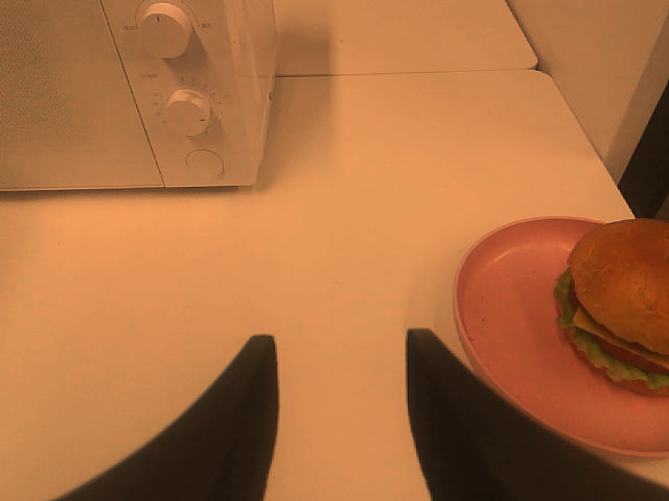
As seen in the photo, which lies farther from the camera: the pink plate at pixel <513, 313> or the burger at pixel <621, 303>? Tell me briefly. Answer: The pink plate is deeper.
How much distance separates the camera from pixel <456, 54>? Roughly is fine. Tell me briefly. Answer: Close to 29 inches.
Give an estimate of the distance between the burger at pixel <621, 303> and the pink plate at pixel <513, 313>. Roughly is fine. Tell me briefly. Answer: About 4 inches, straight-line.
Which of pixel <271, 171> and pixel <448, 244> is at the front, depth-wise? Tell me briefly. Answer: Closer: pixel <448, 244>
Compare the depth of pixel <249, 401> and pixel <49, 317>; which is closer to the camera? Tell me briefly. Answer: The closer one is pixel <249, 401>.
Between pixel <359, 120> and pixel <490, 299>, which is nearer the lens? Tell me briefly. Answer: Pretty sure it's pixel <490, 299>.
